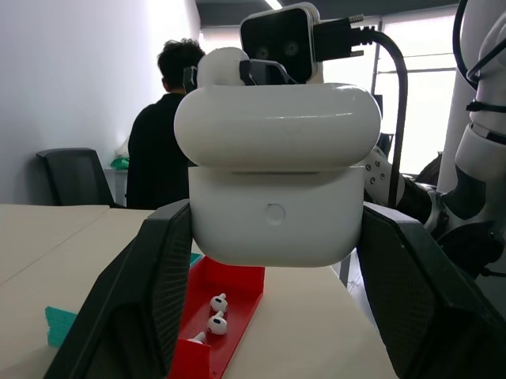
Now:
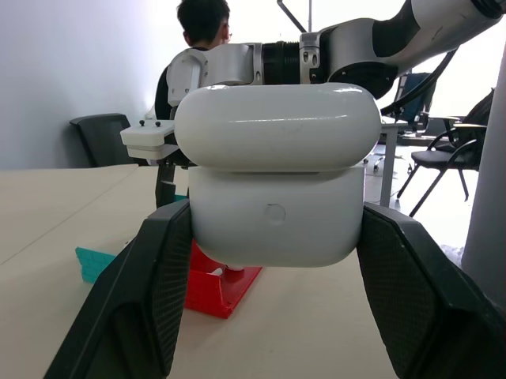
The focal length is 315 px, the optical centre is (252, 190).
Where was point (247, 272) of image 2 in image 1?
[231, 335]
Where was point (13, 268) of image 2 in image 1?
out of view
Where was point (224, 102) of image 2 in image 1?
moved
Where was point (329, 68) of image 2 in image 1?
hidden
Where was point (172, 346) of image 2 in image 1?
on the gripper
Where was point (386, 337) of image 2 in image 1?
on the gripper
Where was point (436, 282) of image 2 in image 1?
on the gripper
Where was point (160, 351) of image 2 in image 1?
on the gripper
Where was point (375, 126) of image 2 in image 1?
on the gripper
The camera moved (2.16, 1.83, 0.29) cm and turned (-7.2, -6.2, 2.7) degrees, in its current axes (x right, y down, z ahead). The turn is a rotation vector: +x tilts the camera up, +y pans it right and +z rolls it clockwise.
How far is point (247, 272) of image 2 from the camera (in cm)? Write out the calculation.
In image 1: (231, 335)
Lens distortion: small
With the camera's turn undone = (231, 335) rotated by (7.2, 6.2, -2.7) degrees = (271, 289)
Parallax in x = 271 - 247 = 24 px
Pixels from centre = 271 - 252 = 19 px
Depth = (focal length × move right - pixels from centre × move ahead) / parallax = (315 × 2.16 - 19 × 0.29) / 24 = (680.4 - 5.51) / 24 = 674.89 / 24 = 28.1 cm
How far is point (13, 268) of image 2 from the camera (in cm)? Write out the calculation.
In image 1: out of view, so can't triangulate
Depth ≈ 31.9 cm
